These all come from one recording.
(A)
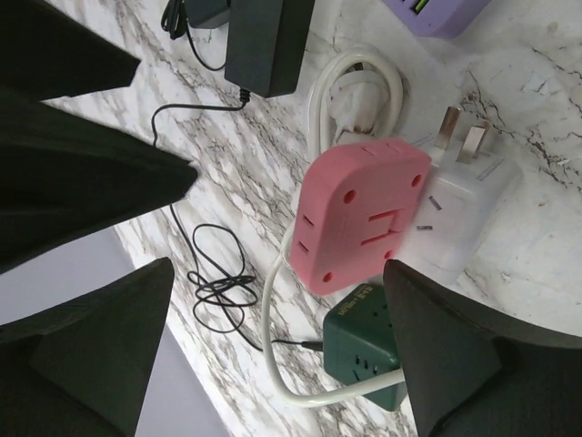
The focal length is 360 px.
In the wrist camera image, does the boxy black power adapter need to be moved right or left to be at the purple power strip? Right.
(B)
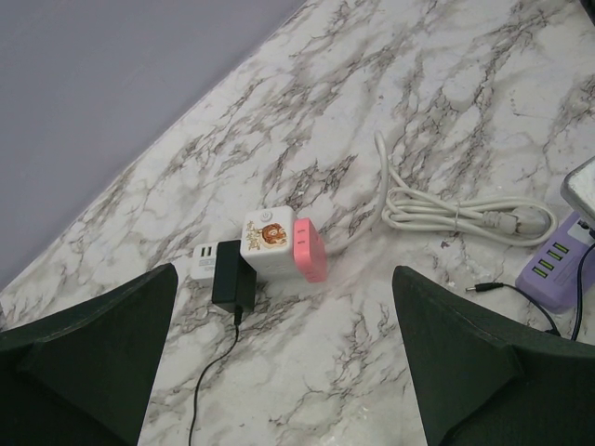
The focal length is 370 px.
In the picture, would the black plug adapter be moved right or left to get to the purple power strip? Right.
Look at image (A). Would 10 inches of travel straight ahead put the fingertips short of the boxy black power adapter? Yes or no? No.
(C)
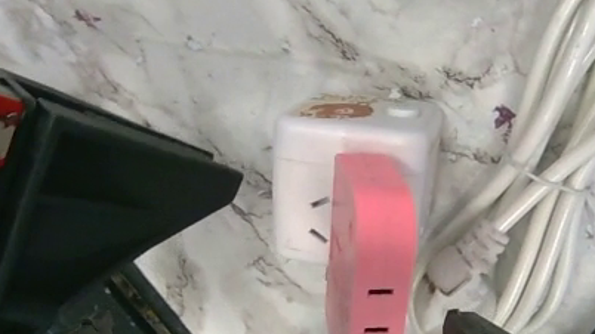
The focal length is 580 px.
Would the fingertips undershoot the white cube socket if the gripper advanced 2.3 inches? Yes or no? Yes.
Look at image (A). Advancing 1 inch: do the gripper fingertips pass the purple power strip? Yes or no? No.
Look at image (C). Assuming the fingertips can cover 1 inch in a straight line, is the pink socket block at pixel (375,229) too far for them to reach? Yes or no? Yes.
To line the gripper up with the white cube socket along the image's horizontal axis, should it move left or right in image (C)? Right.
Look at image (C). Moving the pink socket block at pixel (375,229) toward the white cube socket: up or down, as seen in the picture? Up.
